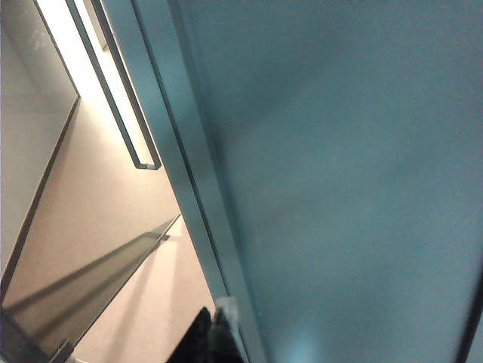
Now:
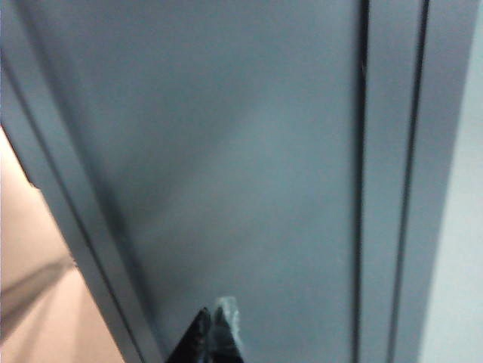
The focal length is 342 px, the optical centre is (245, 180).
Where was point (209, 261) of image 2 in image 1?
[326, 343]
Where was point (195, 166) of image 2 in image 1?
[328, 289]
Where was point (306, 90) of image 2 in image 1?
[435, 263]
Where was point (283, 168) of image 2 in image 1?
[403, 303]
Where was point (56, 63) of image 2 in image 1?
[237, 219]
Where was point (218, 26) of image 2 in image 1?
[368, 217]
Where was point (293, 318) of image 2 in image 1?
out of view
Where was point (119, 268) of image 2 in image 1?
[255, 335]
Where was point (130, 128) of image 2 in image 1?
[282, 260]
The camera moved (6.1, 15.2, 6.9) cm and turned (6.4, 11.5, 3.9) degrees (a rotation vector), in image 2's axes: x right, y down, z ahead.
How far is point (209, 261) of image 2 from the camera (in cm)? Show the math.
Match in image 1: (326, 343)
Lens distortion: small
With the camera's turn undone = (326, 343) rotated by (-6.4, -11.5, -3.9) degrees = (271, 383)
Shift in y = 383 - 261 = 122 px
Pixels from centre = 383 - 180 = 203 px
Depth = (focal length * move down - pixels from centre * move ahead) / shift = (342 * 15.2 - 203 * 6.9) / 122 = (5198.4 - 1400.7) / 122 = 3797.7 / 122 = 31.1 cm
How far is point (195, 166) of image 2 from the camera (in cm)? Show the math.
Match in image 1: (328, 289)
Lens distortion: small
With the camera's turn undone = (328, 289) rotated by (-6.4, -11.5, -3.9) degrees = (268, 325)
Shift in y = 325 - 166 = 159 px
Pixels from centre = 325 - 180 = 145 px
Depth = (focal length * move down - pixels from centre * move ahead) / shift = (342 * 15.2 - 145 * 6.9) / 159 = (5198.4 - 1000.5) / 159 = 4197.9 / 159 = 26.4 cm
